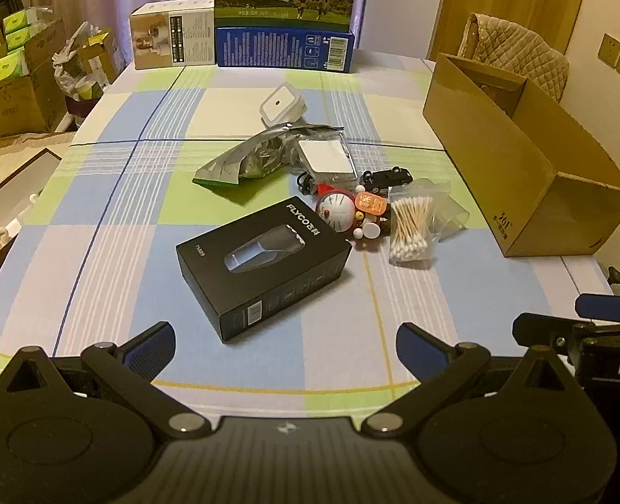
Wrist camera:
Q: How much is the distance from the open brown carton at pixel x=522, y=159 to the white square case at pixel x=327, y=159?
1: 0.669 m 2: 0.470 m 3: 0.233 m 4: 0.331 m
A: 3
Q: How much is the distance from the white box at pixel x=173, y=37 to the blue box at pixel x=284, y=48?
1: 0.119 m 2: 0.059 m 3: 0.238 m 4: 0.476 m
A: 3
Q: How much is the distance from the white lidded tub at pixel x=282, y=105 to the dark open box at pixel x=1, y=223?
1: 0.523 m 2: 0.768 m
A: 2
